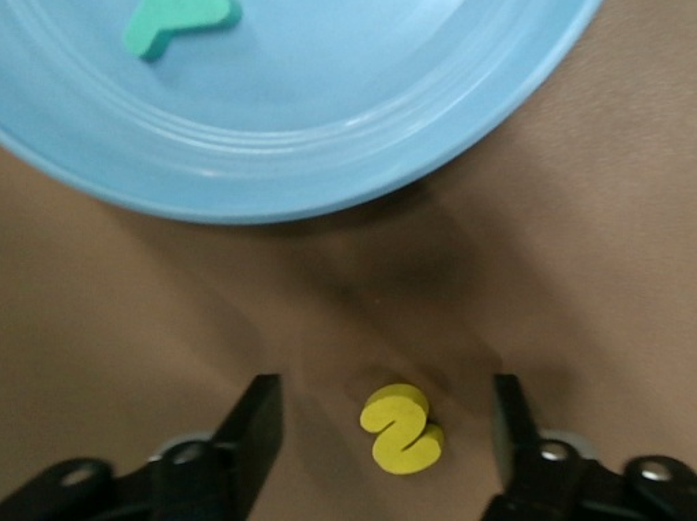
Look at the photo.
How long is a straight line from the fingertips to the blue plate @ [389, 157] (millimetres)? Close to 81 mm.
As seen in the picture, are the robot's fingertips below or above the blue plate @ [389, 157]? In the picture, the robot's fingertips are below the blue plate @ [389, 157].
